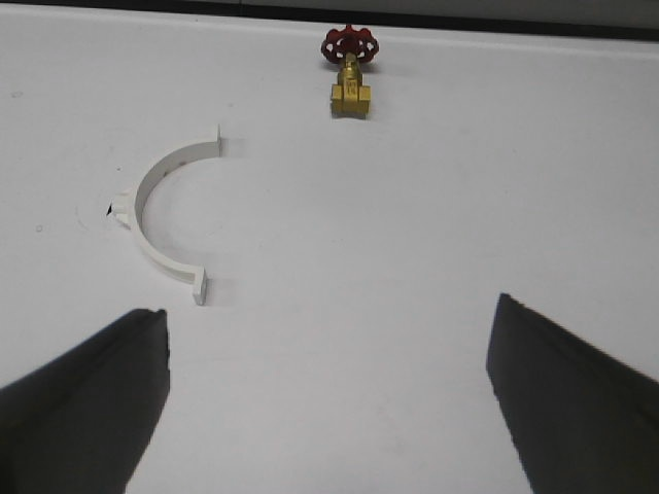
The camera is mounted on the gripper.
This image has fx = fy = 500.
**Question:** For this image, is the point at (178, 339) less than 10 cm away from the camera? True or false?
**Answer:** False.

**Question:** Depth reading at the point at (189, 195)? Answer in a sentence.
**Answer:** That's 40.3 cm.

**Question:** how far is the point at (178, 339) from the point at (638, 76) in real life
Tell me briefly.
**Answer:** Estimated: 49.4 cm.

